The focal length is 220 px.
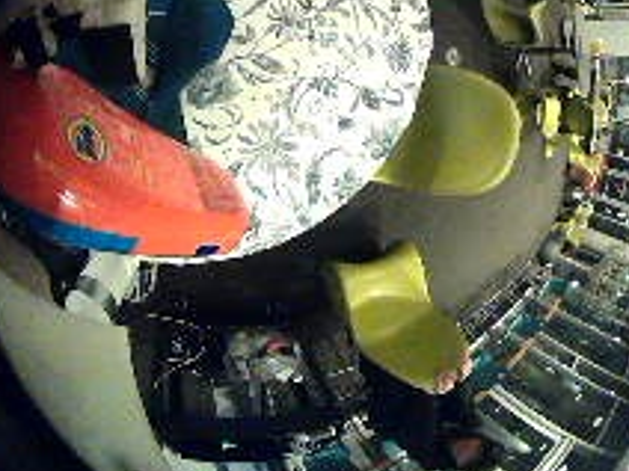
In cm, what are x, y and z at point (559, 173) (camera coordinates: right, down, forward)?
(458.2, -85.0, 250.8)

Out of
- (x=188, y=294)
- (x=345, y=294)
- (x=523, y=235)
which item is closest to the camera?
(x=345, y=294)

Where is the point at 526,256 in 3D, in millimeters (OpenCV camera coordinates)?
(3887, 686, 3111)

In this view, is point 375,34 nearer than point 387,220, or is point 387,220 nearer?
point 375,34

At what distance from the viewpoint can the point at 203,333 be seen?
1330 millimetres

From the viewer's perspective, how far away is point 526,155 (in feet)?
6.102

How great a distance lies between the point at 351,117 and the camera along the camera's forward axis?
379 millimetres

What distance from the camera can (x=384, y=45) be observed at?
31.8 centimetres

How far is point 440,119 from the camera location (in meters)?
0.601

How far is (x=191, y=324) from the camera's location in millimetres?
1357

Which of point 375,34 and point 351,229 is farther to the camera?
point 351,229

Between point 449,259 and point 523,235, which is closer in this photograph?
point 449,259

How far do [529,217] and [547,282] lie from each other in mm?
1644

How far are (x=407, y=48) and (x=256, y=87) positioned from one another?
1.064ft

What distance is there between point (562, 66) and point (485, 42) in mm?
2314

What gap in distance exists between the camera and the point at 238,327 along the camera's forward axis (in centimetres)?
140.2

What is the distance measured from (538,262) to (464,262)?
10.076 ft

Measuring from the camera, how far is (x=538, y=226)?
111.88 inches

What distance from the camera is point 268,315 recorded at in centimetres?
164.1

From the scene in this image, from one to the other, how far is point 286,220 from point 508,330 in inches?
161.90

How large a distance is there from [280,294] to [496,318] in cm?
373.0

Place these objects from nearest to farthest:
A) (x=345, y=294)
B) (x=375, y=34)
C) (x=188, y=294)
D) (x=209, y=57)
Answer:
1. (x=209, y=57)
2. (x=375, y=34)
3. (x=345, y=294)
4. (x=188, y=294)

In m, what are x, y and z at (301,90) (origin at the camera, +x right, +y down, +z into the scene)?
(-0.033, -0.243, 0.334)
